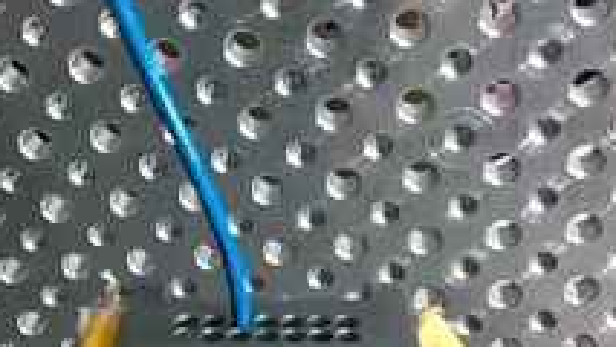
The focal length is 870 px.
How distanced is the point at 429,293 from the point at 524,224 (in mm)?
34

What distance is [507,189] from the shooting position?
0.229 meters

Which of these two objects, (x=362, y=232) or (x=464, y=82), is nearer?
(x=464, y=82)

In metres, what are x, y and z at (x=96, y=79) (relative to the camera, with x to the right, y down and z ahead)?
(-0.054, -0.024, 0.220)

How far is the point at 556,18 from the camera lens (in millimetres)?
206

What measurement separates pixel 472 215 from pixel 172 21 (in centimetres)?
9.3

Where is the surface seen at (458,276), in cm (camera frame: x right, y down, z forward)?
(4.2, 2.9, 24.5)

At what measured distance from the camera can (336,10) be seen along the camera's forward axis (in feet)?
0.682

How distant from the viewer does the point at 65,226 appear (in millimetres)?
242

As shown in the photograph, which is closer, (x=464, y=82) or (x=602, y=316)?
(x=464, y=82)

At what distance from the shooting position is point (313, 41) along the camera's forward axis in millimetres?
215

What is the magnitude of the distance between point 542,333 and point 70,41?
0.153m

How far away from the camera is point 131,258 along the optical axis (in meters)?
0.248

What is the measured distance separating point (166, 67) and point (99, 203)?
4.5cm

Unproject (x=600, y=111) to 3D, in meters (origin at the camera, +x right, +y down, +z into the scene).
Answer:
(0.070, -0.015, 0.217)

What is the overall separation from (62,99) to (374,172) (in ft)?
0.275

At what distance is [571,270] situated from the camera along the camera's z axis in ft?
0.790

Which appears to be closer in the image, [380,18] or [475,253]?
[380,18]

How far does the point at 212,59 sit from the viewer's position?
0.215 meters

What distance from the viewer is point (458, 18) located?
8.17 inches

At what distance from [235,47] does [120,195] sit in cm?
5.5
